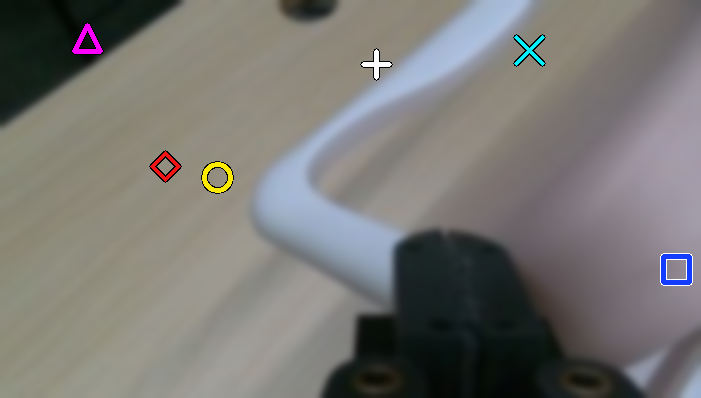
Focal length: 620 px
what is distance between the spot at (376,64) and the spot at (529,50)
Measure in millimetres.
121mm
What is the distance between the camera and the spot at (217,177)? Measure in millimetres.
439mm
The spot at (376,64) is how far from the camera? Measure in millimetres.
489mm
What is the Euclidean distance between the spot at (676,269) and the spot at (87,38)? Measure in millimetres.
1539mm
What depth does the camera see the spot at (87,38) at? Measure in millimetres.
1447mm
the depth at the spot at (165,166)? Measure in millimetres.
448mm
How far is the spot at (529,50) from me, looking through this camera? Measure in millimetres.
487mm
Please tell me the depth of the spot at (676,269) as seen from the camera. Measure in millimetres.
95mm
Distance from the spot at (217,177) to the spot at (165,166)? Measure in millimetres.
39mm
